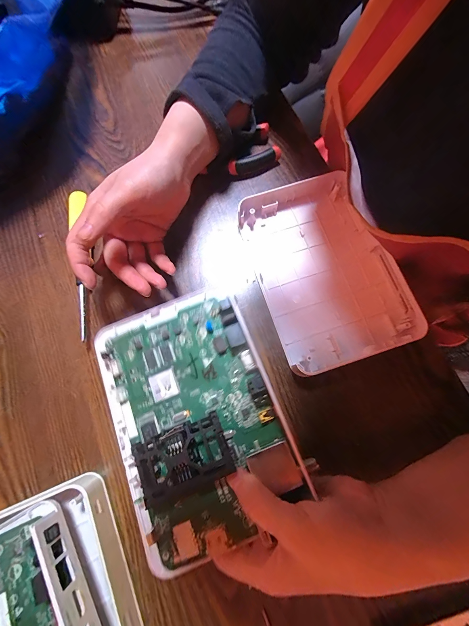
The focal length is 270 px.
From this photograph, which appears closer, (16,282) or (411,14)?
(411,14)

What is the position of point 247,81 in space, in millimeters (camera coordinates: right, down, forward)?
(13, -225, 258)

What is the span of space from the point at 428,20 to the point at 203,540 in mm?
321

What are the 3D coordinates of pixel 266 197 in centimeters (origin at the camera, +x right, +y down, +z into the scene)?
(3.3, -11.7, 26.9)

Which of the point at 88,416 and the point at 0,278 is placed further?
the point at 0,278

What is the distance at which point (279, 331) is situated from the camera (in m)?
0.25

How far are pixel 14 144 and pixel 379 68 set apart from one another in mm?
339

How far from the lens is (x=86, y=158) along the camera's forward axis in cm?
30.5

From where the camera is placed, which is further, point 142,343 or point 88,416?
point 88,416

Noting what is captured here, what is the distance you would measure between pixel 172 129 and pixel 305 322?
20.6 centimetres

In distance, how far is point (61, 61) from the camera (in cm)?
32.1

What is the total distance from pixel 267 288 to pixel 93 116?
29.5 cm

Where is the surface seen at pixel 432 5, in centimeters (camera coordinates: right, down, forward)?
(9.7, -15.0, 13.0)

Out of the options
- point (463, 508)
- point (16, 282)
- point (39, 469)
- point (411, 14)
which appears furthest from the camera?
point (16, 282)

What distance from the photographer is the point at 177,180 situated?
22.5 cm

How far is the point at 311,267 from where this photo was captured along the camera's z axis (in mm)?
267

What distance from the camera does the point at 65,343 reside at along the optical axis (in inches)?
10.07

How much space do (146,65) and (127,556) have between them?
525 millimetres

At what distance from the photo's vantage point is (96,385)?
0.806ft

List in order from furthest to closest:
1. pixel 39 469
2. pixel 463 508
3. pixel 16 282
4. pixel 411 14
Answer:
pixel 16 282
pixel 39 469
pixel 463 508
pixel 411 14

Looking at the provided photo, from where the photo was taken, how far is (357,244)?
27.1cm

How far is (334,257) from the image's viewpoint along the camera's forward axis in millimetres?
270

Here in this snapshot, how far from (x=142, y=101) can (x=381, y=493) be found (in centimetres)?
44.9
